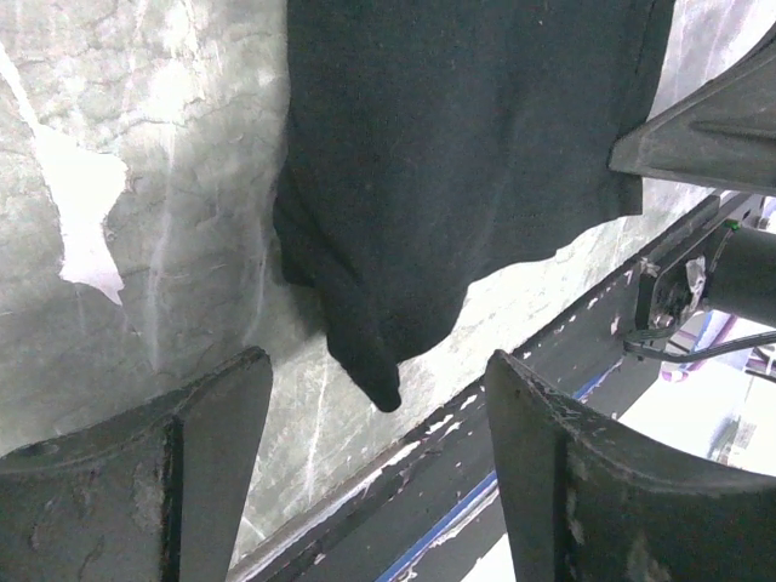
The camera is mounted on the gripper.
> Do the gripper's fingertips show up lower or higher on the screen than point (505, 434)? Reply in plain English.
In the frame, the gripper's fingertips appear higher than point (505, 434).
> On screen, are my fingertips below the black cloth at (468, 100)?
Yes.
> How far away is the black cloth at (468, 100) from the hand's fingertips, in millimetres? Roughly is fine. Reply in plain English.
The distance separating the black cloth from the fingertips is 84 mm.
